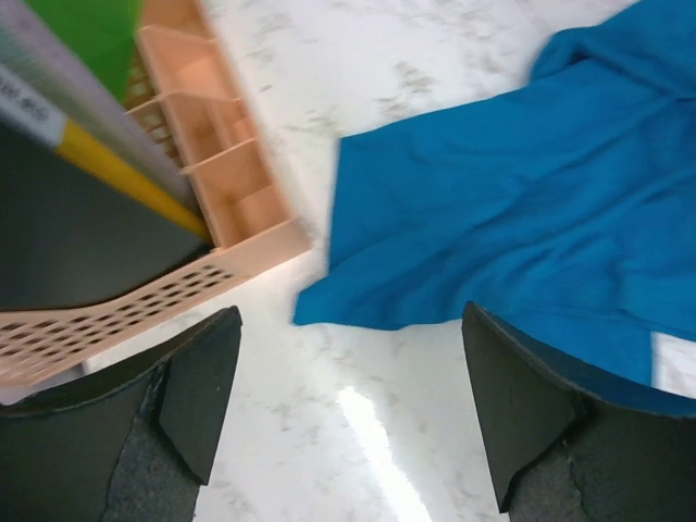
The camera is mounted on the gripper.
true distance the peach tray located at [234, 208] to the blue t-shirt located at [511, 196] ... 273 mm.
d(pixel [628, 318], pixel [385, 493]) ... 265 mm.
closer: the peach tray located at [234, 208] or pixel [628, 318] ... Pixel [628, 318].
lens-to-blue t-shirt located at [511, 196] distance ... 392 mm.
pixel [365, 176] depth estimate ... 433 mm.
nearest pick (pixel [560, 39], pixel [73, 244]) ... Pixel [73, 244].
